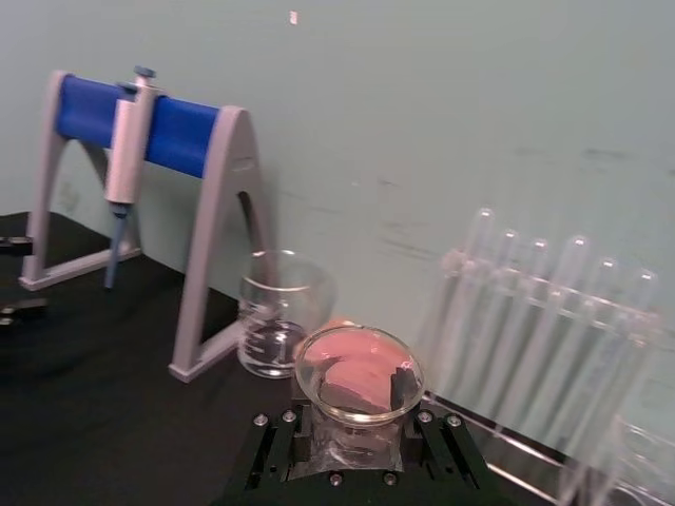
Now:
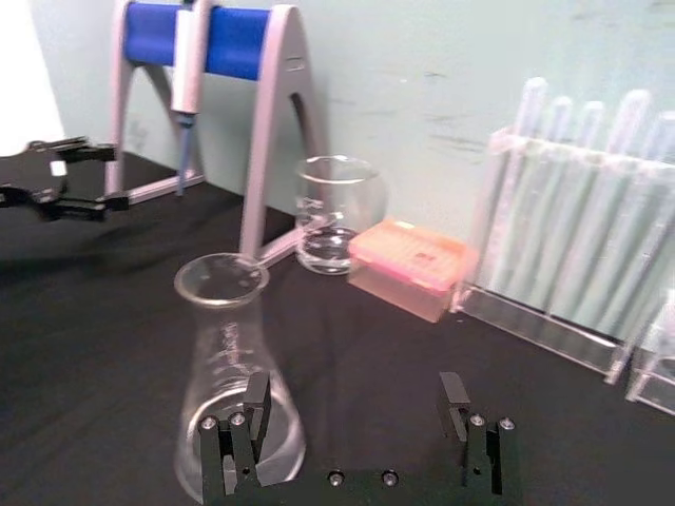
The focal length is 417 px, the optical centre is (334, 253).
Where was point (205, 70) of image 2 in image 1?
[145, 158]
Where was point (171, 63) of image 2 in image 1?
[108, 146]
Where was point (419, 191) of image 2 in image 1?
[368, 292]
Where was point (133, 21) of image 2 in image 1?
[69, 97]
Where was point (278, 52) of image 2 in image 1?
[226, 154]
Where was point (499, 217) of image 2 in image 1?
[448, 327]
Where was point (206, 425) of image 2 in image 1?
on the gripper
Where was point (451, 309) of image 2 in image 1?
hidden
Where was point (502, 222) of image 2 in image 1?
[451, 332]
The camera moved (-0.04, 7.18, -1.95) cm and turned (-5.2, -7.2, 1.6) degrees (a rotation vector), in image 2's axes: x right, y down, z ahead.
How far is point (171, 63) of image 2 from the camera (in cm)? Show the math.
Same point in image 1: (108, 146)
Lens distortion: small
With the camera's turn undone = (108, 146) rotated by (5.2, 7.2, -1.6) degrees = (164, 118)
Parallax in y = 118 - 63 = 55 px
Pixels from centre = 118 - 253 = -135 px
Depth = (focal length · move down - pixels from centre · move ahead) / parallax = (417 · 7.18 - (-135) · (-1.95)) / 55 = (2994.06 - 263.25) / 55 = 2730.81 / 55 = 49.7 cm
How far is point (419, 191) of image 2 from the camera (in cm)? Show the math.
Same point in image 1: (368, 292)
Lens distortion: small
With the camera's turn undone = (368, 292) rotated by (5.2, 7.2, -1.6) degrees = (422, 253)
Parallax in y = 253 - 191 = 62 px
Pixels from centre = 253 - 253 = 0 px
Depth = (focal length · move down - pixels from centre · move ahead) / parallax = (417 · 7.18 - 0 · (-1.95)) / 62 = (2994.06 - 0) / 62 = 2994.06 / 62 = 48.3 cm
